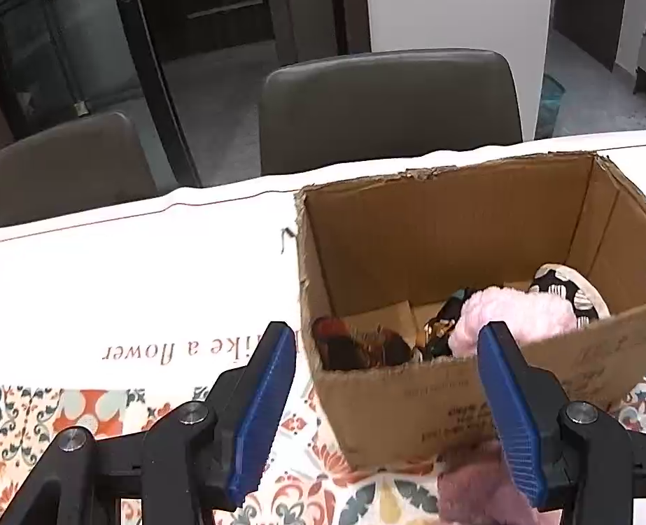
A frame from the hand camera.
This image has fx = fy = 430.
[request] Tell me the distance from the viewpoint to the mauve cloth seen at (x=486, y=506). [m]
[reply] 0.226 meters
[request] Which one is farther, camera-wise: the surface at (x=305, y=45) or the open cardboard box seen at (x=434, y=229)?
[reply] The surface at (x=305, y=45)
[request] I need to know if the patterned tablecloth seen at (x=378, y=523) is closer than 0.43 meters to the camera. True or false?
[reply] True
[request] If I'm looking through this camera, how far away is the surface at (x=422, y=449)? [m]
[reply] 0.272 meters
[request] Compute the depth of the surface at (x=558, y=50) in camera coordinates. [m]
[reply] 2.422 meters
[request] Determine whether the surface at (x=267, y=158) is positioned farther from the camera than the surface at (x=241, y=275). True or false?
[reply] True
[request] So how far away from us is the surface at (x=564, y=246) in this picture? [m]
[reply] 0.335 meters
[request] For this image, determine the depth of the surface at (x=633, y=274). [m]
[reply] 0.251 meters
